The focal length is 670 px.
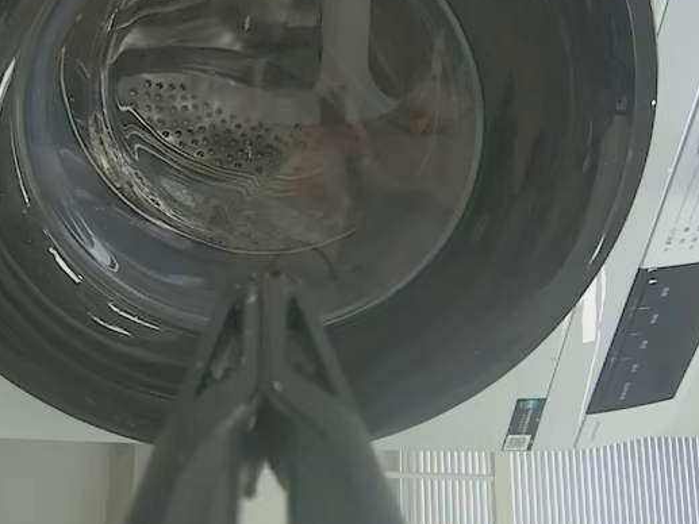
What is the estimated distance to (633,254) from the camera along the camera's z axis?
20.49 inches

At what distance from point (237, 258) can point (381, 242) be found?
0.412 feet

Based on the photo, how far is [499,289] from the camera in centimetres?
47.1

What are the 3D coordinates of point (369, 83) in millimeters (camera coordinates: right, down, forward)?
(14, -124, 463)

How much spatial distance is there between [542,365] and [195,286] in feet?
0.969

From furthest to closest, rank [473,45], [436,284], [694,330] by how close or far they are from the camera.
[694,330] → [436,284] → [473,45]

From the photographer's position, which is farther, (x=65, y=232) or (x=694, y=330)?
(x=694, y=330)

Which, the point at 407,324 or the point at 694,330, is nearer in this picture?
the point at 407,324

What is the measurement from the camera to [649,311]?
55.8 centimetres

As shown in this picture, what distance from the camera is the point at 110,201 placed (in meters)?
0.516

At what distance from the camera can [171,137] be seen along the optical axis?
19.67 inches

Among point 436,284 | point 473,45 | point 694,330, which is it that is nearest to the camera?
point 473,45

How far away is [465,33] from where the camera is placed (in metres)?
0.404

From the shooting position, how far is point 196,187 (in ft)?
1.716

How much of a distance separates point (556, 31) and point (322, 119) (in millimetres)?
172

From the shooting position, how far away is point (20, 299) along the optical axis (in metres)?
0.453

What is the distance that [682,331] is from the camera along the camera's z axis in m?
0.581

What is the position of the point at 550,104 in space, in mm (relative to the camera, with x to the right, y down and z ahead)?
(120, -95, 411)

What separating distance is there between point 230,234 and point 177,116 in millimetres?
105

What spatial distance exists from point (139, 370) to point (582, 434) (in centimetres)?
40.1

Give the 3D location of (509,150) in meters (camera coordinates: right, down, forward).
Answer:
(0.101, -0.071, 0.435)

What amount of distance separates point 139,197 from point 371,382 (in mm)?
235
